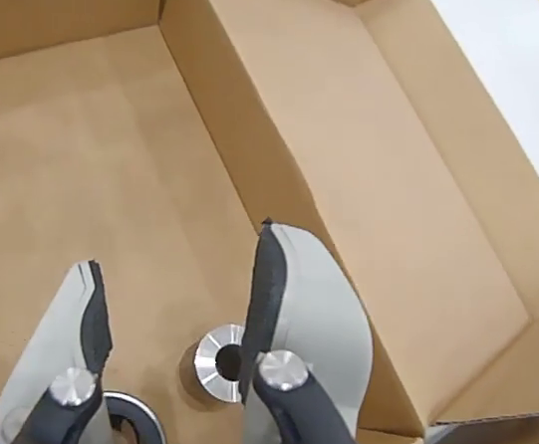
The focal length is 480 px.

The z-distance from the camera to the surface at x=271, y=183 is 283 mm.
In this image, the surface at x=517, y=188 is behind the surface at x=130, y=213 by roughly 119 mm.
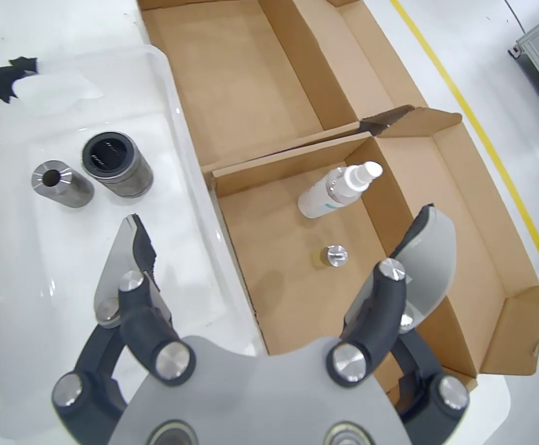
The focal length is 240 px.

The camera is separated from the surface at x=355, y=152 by 324 mm.
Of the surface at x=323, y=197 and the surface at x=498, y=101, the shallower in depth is the surface at x=323, y=197.
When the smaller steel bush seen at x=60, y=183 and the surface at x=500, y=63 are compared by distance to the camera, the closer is the smaller steel bush seen at x=60, y=183.
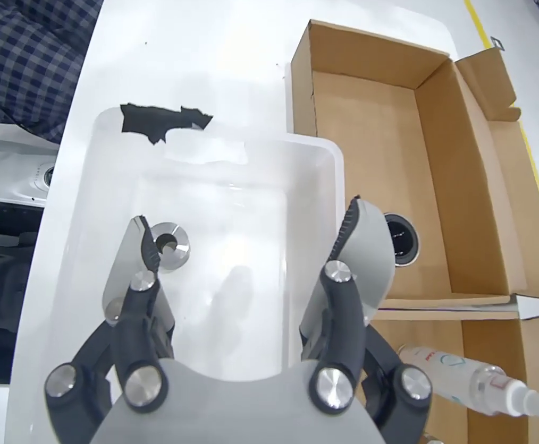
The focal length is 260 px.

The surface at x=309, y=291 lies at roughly 235 mm from the camera.
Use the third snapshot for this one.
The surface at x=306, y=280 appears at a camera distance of 241 mm.
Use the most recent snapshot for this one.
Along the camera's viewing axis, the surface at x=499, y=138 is 453 mm out.
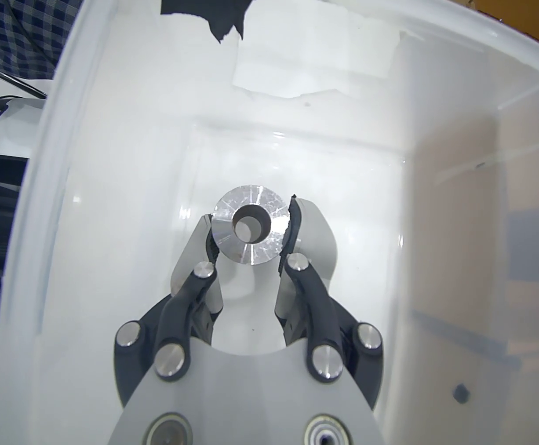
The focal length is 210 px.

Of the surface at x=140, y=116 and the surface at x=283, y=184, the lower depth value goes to the surface at x=140, y=116.
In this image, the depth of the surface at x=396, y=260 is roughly 162 mm.
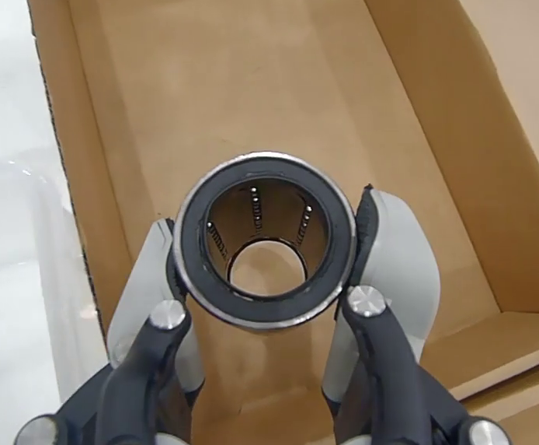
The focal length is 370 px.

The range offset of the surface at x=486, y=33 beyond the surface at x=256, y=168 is 76 mm.
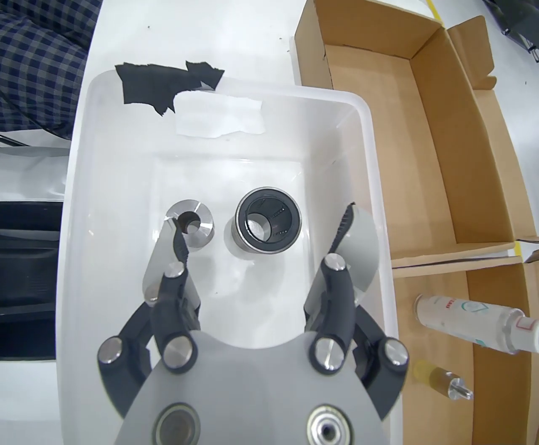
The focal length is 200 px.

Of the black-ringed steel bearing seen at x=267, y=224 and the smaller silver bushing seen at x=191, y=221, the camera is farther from the black-ringed steel bearing.
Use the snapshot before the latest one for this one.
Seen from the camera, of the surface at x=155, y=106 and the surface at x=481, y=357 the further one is the surface at x=155, y=106.
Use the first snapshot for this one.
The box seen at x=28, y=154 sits 282 mm from the camera.
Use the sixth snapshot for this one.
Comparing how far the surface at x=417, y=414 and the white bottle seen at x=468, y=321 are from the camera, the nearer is the white bottle seen at x=468, y=321.
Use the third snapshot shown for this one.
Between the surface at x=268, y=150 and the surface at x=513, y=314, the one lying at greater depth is the surface at x=513, y=314.
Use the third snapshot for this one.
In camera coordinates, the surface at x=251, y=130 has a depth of 201 mm.
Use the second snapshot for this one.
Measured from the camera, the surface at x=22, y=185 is 250 mm away.
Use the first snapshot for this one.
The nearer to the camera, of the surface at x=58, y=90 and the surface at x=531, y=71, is the surface at x=58, y=90.
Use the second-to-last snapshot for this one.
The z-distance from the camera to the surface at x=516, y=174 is 184 mm.
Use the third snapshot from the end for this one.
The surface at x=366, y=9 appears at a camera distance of 70 mm.
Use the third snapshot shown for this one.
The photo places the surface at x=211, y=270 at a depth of 262 mm.
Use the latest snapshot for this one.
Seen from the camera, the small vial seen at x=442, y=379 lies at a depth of 185 mm.
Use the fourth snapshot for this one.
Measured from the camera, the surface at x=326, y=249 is 100 mm away.
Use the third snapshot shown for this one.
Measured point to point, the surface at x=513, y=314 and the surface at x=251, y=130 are 320 mm apart.
